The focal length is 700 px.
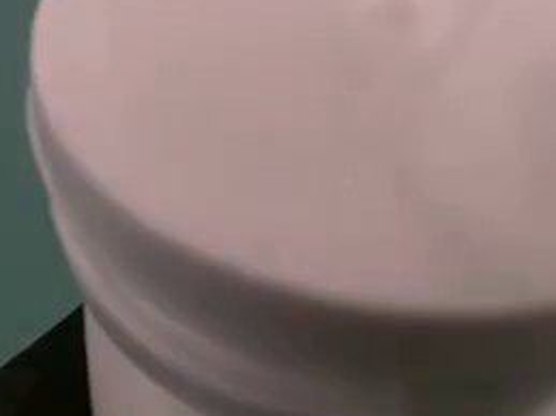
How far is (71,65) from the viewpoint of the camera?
2.13 inches

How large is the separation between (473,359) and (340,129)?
19 mm

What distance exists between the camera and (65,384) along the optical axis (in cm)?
6.6

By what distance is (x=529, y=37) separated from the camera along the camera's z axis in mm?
62

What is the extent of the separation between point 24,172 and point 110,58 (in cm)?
12.4

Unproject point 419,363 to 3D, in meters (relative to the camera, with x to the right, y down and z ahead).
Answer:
(0.010, 0.011, 0.050)

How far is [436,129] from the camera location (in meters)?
0.056

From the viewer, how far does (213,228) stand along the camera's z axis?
48 millimetres

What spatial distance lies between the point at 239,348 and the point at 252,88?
20 mm

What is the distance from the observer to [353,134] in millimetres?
54

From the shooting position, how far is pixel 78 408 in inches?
2.45

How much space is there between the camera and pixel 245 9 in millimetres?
60

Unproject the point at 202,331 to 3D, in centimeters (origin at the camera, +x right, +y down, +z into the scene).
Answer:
(-0.6, 0.9, 5.2)

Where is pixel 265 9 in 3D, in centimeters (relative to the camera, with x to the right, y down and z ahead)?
(-0.1, -1.7, 6.0)

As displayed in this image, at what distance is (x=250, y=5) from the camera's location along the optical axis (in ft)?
0.198
